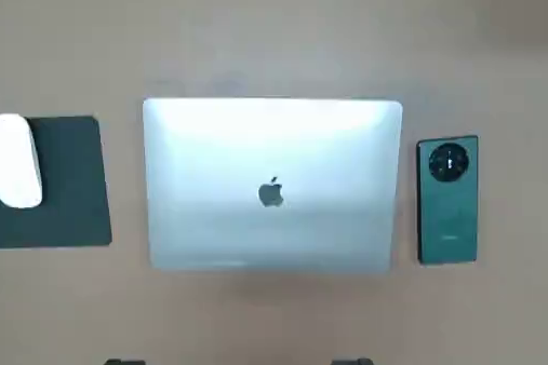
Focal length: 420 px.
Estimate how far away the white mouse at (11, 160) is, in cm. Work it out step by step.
Physical span ≈ 11.2 cm
Edge pixels: (2, 115), (21, 208)
Apparent span = √((21 - 2)² + (208 - 115)²) = 95 px
Distance from the camera = focal length · physical span / apparent span = 420 · 11.2 / 95 = 49.5 cm
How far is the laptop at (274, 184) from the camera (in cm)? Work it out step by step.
Physical span ≈ 30.5 cm
Edge pixels: (147, 182), (396, 186)
Apparent span = √((396 - 147)² + (186 - 182)²) = 249 px
Distance from the camera = focal length · physical span / apparent span = 420 · 30.5 / 249 = 51.4 cm
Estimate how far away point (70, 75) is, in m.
0.495
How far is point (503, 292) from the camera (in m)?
0.550
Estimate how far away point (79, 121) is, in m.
0.506
